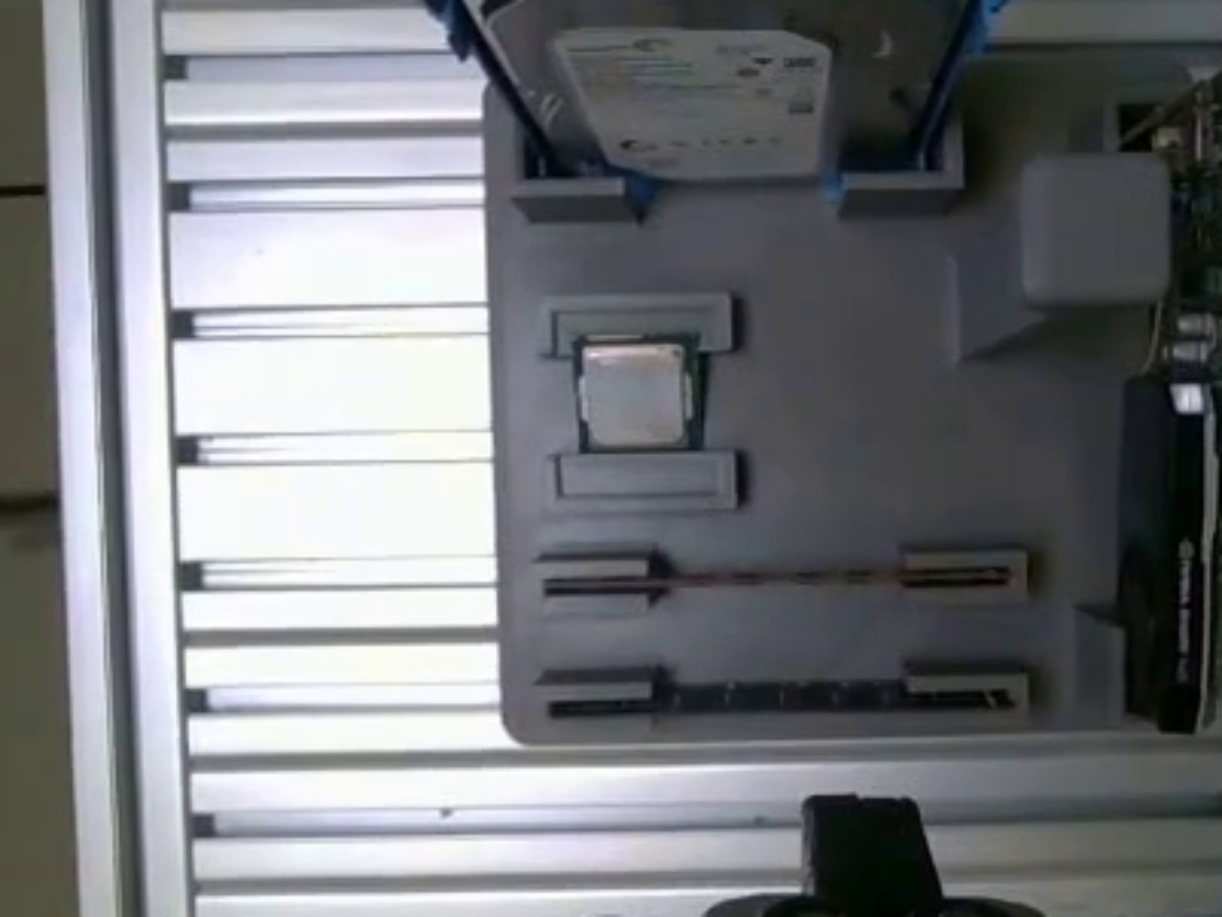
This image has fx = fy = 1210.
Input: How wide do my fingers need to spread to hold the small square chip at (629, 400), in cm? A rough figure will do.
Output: Probably around 4 centimeters.
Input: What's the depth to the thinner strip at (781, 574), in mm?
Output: 366 millimeters from the camera.
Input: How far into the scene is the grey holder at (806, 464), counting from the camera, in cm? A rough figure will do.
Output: Roughly 37 centimeters from the viewpoint.
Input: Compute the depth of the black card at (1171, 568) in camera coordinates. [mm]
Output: 301 millimeters, roughly.
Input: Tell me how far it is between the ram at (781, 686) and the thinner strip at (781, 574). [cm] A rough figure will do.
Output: Roughly 3 centimeters in a straight line.
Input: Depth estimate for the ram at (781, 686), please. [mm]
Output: Around 369 millimeters.
